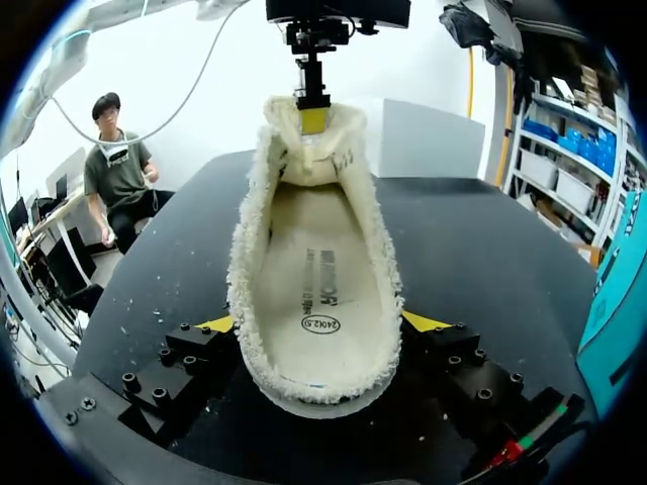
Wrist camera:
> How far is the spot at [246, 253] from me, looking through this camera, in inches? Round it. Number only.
3
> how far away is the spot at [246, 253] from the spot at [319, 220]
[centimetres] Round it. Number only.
8
